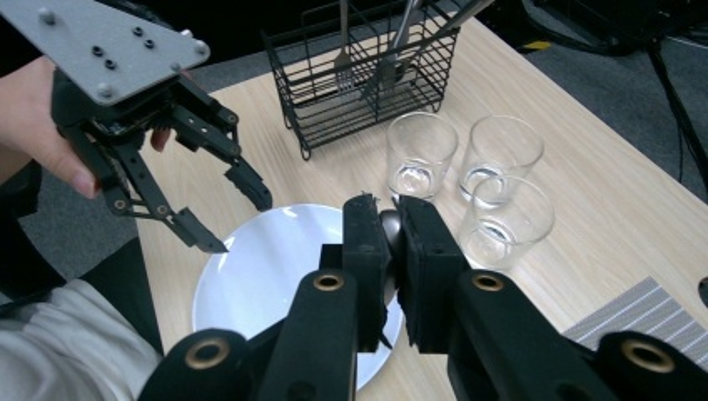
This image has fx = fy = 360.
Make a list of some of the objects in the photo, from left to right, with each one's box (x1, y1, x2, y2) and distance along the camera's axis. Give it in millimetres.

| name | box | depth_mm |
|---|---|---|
| white plate | [192, 204, 402, 389] | 371 |
| metal utensil | [334, 0, 354, 92] | 463 |
| metal utensil | [362, 0, 422, 97] | 450 |
| clear drinking glass | [387, 112, 459, 199] | 428 |
| clear drinking glass | [458, 175, 554, 271] | 389 |
| clear drinking glass | [459, 115, 544, 200] | 411 |
| gray striped placemat | [564, 277, 708, 371] | 358 |

